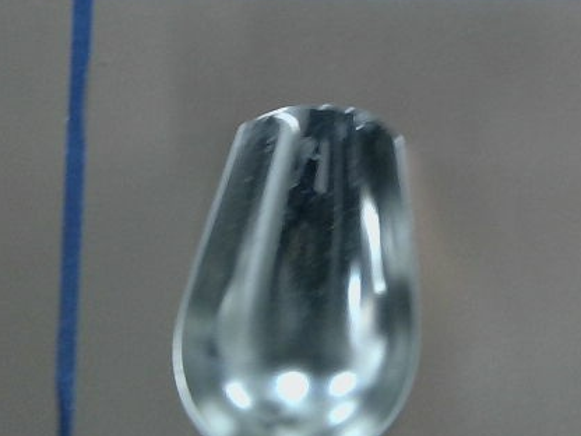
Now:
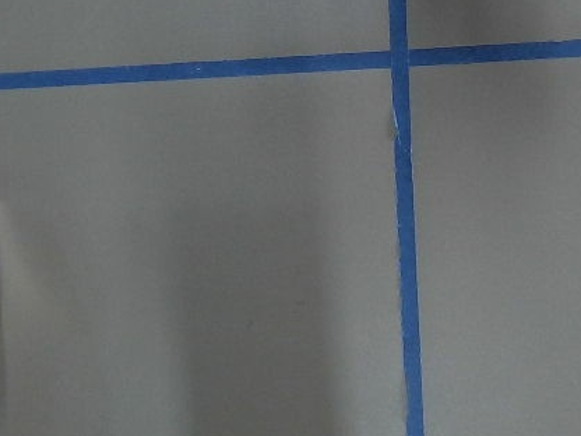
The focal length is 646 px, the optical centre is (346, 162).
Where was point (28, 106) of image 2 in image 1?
[455, 23]
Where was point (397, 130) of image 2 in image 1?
out of view
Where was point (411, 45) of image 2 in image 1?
out of view
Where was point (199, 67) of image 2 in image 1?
out of view
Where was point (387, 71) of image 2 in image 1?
out of view
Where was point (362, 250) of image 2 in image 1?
out of view
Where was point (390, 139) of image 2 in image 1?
out of view
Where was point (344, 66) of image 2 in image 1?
out of view
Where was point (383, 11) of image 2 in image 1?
out of view
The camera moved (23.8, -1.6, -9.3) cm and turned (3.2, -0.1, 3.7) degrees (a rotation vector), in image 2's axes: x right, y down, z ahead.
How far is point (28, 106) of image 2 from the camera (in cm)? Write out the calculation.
Same point in image 1: (455, 23)
Lens distortion: small
With the camera's turn undone = (455, 23) rotated by (-3.2, 0.1, -3.7) degrees = (447, 54)
Parallax in x = 447 - 28 = 419 px
Pixels from centre = 447 - 346 = 101 px
Depth = (focal length × move right - pixels from centre × move ahead) / parallax = (646 × 23.8 - 101 × (-9.3)) / 419 = (15374.8 - (-939.3)) / 419 = 16314.1 / 419 = 38.9 cm
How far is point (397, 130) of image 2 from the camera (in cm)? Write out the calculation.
Same point in image 1: out of view, so can't triangulate
Estimated depth ≈ 37.1 cm
